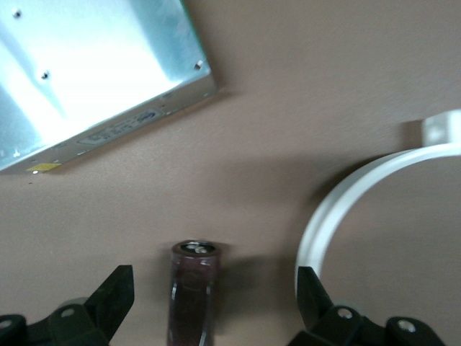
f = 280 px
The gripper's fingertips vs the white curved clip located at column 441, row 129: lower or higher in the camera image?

lower

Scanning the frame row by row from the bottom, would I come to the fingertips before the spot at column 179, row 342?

no

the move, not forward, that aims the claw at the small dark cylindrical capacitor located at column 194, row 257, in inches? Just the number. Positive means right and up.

(-0.4, 0.7)

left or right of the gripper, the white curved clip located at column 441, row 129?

right

